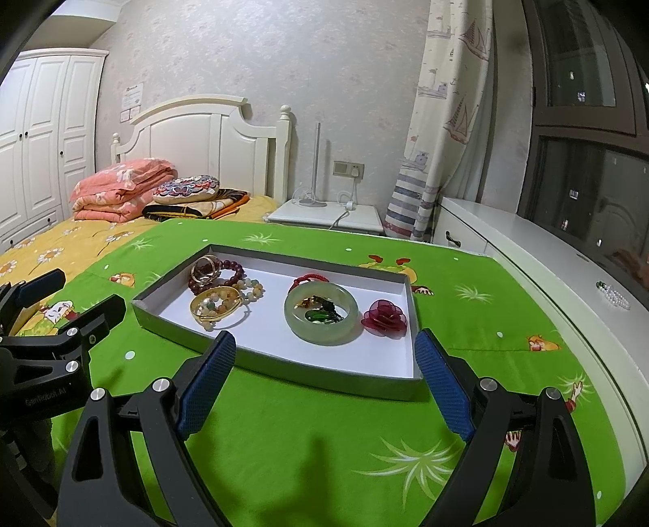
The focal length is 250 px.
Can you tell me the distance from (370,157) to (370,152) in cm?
3.1

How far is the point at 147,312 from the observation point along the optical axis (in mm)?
199

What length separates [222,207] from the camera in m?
1.124

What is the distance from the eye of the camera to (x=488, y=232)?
521 mm

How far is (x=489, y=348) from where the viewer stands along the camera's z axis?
9.25 inches

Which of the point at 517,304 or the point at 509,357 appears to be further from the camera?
the point at 517,304

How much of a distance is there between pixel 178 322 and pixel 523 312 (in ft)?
1.557

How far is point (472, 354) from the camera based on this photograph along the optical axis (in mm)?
228

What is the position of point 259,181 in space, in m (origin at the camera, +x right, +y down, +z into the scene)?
(-0.398, -0.511, 1.390)

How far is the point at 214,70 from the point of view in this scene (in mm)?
1094

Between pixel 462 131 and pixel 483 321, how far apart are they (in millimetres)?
769

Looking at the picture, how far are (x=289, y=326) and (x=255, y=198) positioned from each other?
1211 mm

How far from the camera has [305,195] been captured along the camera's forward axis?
142.6 centimetres

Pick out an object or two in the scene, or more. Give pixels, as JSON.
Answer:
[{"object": "white counter", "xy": [548, 260]}]

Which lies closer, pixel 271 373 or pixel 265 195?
pixel 271 373

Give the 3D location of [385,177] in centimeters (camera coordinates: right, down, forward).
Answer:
(33.9, -51.4, 133.8)

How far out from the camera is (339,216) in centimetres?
113.5

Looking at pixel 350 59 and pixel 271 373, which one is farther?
pixel 350 59
